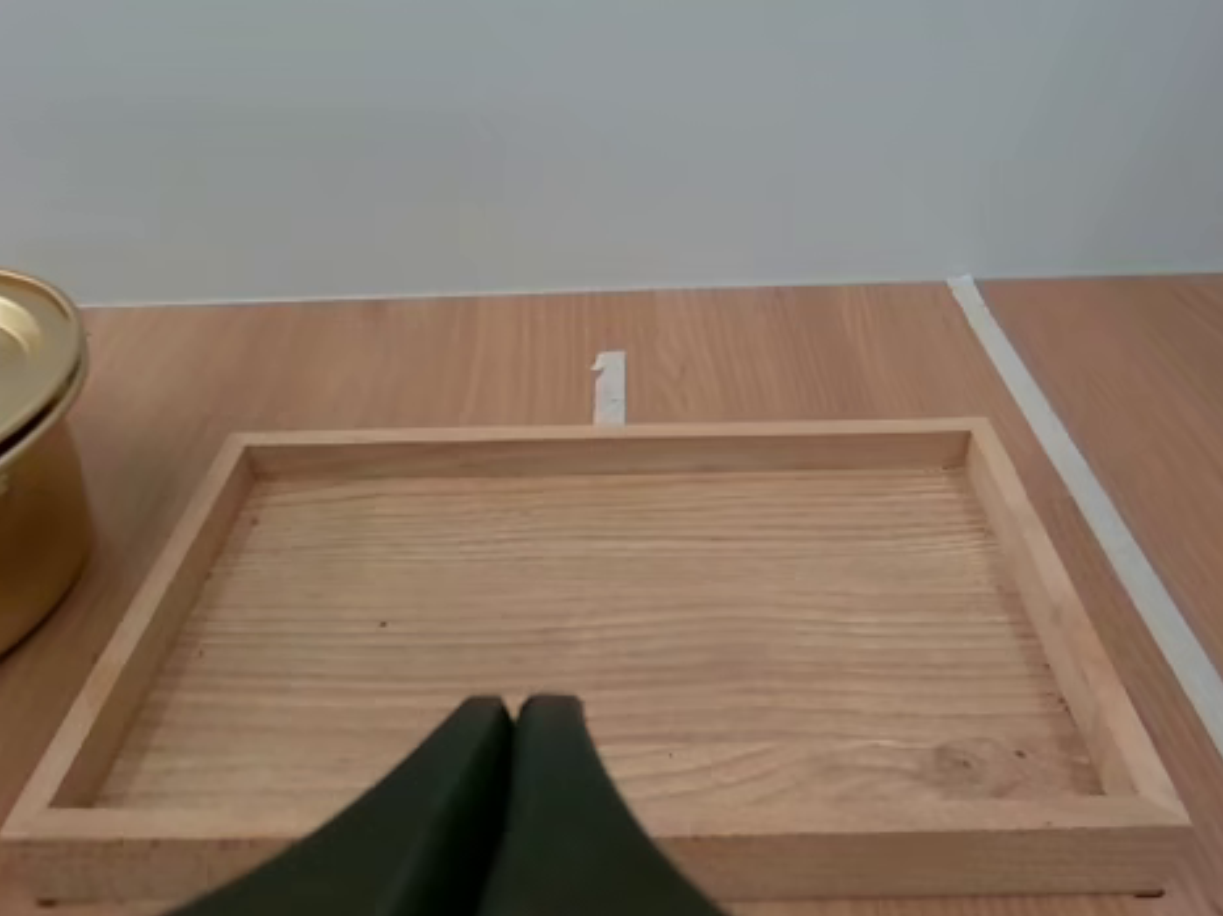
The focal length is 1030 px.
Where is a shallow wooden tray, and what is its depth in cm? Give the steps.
Pixel: (822, 636)
Opposite edges: (92, 673), (1103, 655)
Apparent size = sqrt((1103 - 92)^2 + (673 - 655)^2) = 1011 px
Physical size: about 25.8 cm
Distance = focal length * physical size / apparent size = 1030 * 25.8 / 1011 = 26.3 cm
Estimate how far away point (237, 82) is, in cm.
42.4
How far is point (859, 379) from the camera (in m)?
0.413
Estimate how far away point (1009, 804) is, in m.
0.223
